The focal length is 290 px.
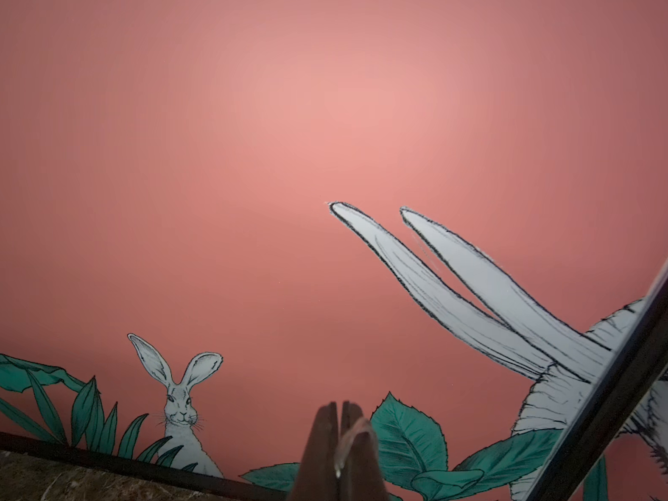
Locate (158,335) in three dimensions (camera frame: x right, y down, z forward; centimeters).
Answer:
(-30.0, 13.6, 48.4)

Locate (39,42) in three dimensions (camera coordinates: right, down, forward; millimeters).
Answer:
(-355, -234, 350)

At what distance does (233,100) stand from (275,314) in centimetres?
28.5

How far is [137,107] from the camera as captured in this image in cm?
36.6

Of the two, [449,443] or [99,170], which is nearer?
[99,170]

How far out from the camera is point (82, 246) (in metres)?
0.438

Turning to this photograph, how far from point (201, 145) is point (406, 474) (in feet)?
2.066

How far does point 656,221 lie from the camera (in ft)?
1.108

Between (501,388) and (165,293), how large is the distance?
1.814 ft

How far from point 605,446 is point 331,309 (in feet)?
1.456

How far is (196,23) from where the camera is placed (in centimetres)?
33.1

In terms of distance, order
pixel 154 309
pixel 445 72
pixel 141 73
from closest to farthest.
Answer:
pixel 445 72 < pixel 141 73 < pixel 154 309

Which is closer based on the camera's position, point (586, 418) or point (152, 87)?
point (152, 87)

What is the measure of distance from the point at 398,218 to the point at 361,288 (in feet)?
0.360

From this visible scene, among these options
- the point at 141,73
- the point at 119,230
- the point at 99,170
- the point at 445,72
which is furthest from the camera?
the point at 119,230

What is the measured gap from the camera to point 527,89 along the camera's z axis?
1.037ft

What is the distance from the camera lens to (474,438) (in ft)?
1.592

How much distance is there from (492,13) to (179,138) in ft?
1.262

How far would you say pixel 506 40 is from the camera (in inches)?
12.02

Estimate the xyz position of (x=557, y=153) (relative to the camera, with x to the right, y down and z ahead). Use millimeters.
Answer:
(259, -104, 331)

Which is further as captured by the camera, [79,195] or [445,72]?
[79,195]

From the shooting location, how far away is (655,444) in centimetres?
35.4

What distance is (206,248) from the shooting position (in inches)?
16.65
